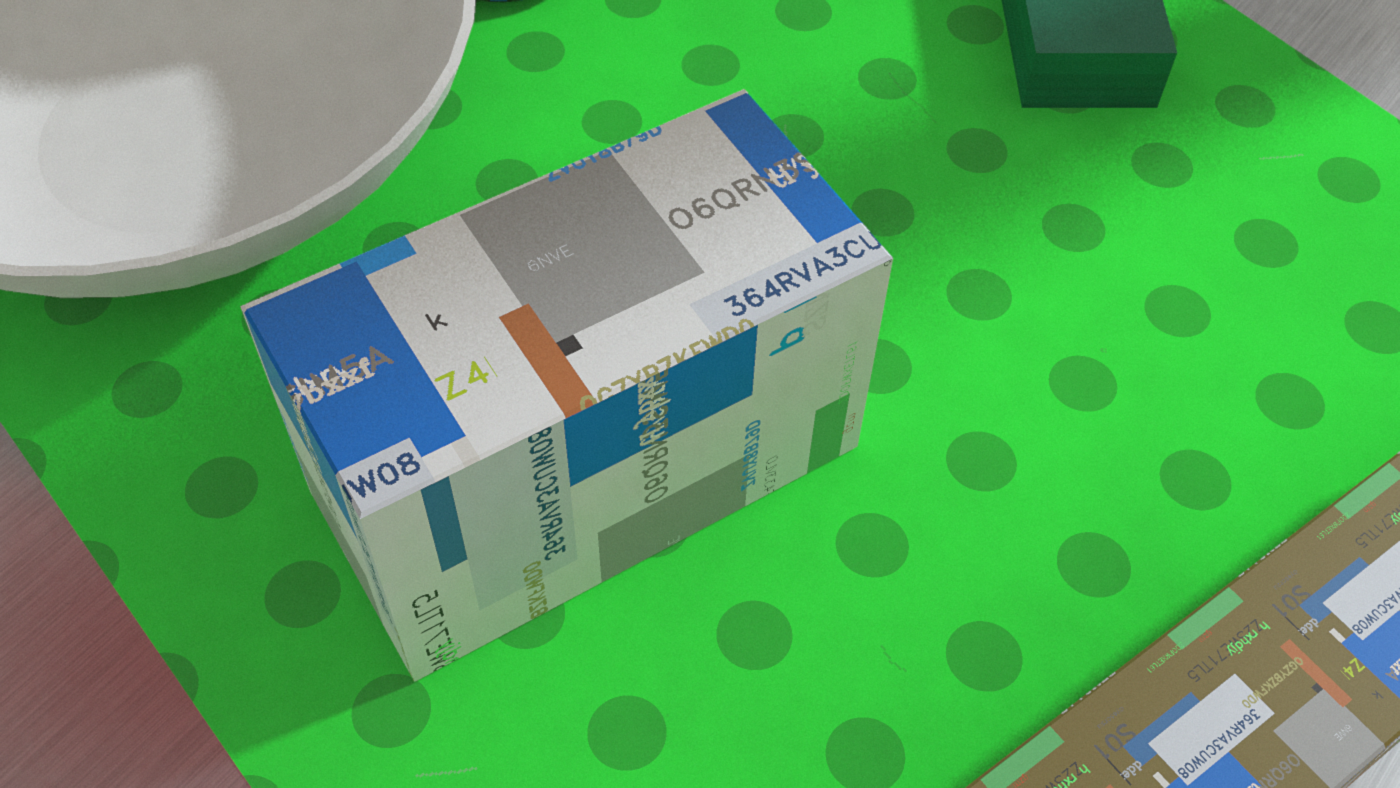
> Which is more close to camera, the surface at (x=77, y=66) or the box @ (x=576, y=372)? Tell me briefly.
The box @ (x=576, y=372), by the look of it.
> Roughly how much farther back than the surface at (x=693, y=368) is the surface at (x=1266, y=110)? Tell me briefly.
By about 147 mm.
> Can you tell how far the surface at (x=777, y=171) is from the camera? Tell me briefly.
Close to 347 mm.
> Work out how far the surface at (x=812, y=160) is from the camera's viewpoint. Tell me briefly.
The camera is 455 mm from the surface at (x=812, y=160).
